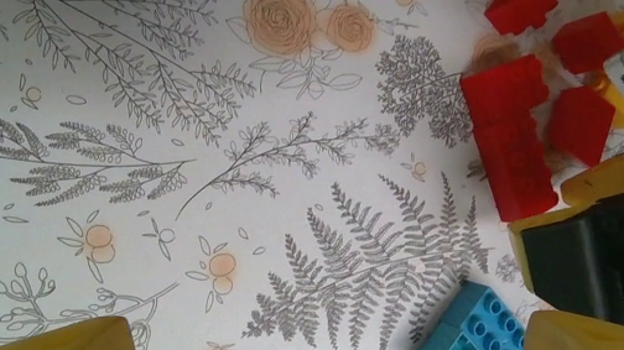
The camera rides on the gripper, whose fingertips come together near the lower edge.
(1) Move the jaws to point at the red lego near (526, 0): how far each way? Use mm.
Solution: 120 millimeters right, 33 millimeters up
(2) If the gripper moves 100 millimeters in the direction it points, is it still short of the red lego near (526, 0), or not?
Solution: Yep
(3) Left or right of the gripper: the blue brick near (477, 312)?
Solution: Right
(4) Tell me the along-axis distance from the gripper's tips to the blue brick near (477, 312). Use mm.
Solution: Around 139 millimeters
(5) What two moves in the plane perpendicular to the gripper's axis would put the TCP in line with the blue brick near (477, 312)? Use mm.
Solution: 87 millimeters right, 126 millimeters down
